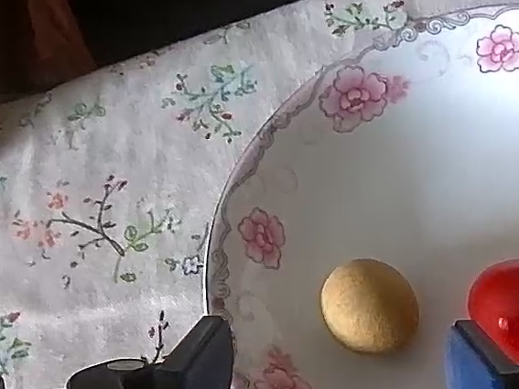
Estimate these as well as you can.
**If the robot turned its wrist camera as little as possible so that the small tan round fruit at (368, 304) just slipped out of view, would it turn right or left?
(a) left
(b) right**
a

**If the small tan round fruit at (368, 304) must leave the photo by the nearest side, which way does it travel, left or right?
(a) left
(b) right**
b

